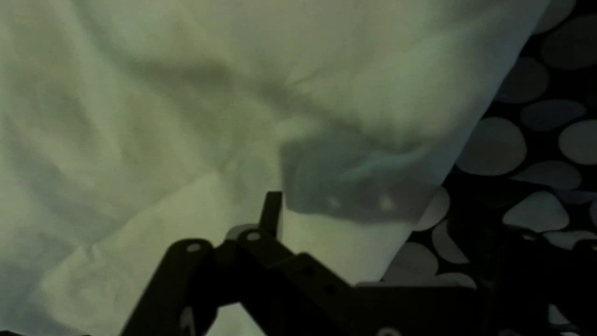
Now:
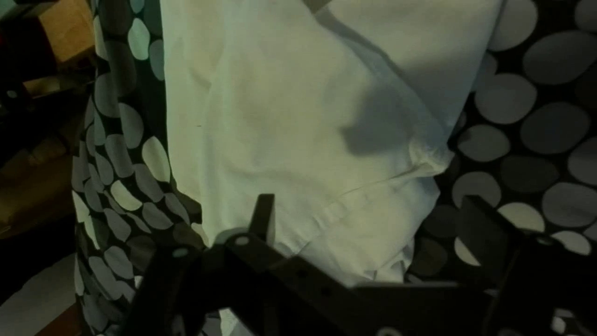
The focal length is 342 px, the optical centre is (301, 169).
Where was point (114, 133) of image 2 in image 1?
out of view
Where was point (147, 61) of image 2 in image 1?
out of view
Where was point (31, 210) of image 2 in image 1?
out of view
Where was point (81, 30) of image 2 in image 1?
out of view
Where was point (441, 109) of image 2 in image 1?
out of view
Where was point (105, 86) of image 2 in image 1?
out of view
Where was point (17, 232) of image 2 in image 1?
out of view
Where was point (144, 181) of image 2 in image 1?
out of view
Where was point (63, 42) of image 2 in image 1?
out of view
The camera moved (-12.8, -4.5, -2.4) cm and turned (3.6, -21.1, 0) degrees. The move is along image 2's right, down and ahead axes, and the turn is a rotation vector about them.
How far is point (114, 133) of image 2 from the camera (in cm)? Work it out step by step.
Match in image 1: out of view, so can't triangulate
Depth ≈ 34.2 cm
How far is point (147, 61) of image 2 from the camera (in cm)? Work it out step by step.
Match in image 1: out of view, so can't triangulate
Depth ≈ 28.9 cm
